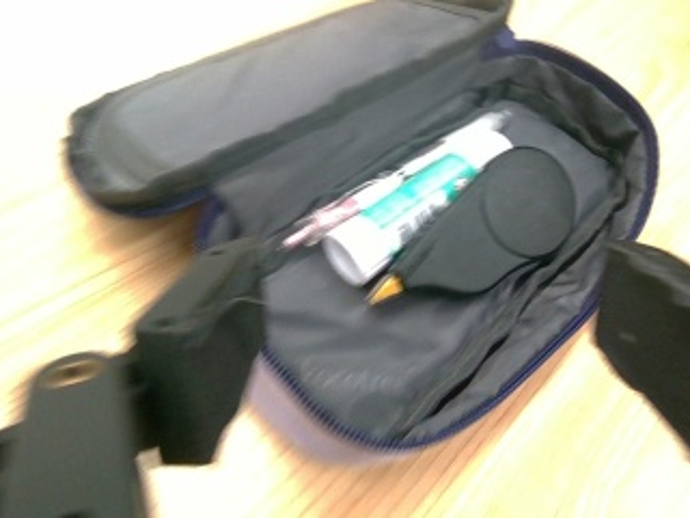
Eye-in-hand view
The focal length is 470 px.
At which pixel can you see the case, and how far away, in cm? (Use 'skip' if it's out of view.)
(x=380, y=357), 17.3 cm

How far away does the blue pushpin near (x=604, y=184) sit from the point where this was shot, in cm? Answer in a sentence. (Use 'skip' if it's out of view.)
skip

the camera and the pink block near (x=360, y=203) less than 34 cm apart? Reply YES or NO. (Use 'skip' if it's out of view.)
skip

